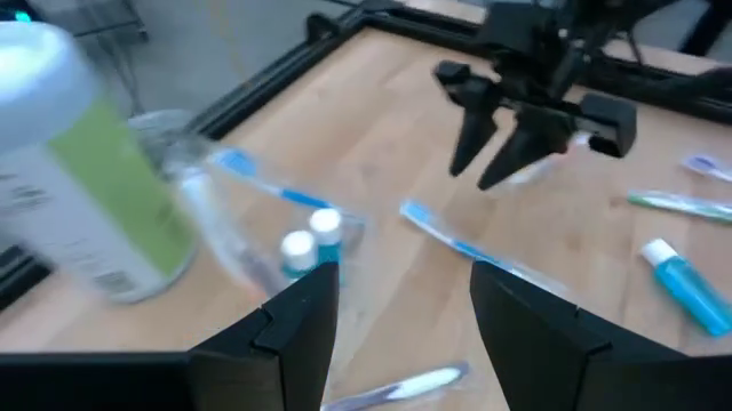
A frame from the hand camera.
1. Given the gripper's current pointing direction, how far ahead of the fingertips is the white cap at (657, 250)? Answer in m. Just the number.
0.223
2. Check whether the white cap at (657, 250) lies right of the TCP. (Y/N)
Y
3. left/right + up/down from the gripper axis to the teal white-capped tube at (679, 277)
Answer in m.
right by 0.272; down by 0.117
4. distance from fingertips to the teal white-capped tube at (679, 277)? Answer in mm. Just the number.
356
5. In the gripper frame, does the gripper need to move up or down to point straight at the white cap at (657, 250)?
down
